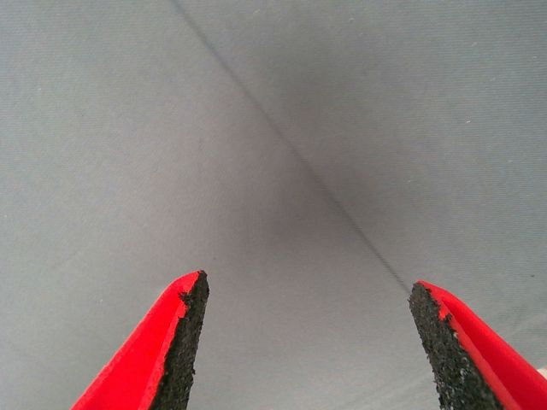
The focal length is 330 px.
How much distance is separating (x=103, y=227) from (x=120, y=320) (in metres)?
0.070

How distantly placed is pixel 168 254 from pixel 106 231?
0.038m

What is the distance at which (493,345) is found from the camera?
6.8cm

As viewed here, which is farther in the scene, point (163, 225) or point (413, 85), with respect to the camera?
point (163, 225)

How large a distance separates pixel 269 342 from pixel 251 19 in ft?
0.650

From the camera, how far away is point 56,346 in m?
0.232

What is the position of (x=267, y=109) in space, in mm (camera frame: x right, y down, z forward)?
(-6, -50, 168)

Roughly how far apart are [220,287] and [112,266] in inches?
2.67

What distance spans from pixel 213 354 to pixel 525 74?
0.251 m

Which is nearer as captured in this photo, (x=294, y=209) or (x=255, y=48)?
(x=255, y=48)

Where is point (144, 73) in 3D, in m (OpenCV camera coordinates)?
(-0.066, -0.066, 0.161)

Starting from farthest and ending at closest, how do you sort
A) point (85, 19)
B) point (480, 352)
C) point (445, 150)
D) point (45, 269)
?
1. point (45, 269)
2. point (445, 150)
3. point (85, 19)
4. point (480, 352)

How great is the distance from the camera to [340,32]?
6.10 inches

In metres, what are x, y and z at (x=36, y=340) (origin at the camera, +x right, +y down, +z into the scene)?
(-0.170, 0.092, 0.230)

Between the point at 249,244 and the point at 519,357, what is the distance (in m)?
0.149

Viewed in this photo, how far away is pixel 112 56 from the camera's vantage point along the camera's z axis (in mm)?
158

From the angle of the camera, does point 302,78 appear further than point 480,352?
Yes

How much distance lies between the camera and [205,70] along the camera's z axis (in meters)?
0.161

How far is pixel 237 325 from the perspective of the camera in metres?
0.225

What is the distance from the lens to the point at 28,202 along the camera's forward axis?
0.189m

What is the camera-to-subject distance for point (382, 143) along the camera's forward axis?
17.6 centimetres

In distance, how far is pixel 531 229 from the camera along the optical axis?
19.8 cm

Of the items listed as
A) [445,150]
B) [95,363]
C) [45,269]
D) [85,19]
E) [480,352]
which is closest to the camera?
[480,352]
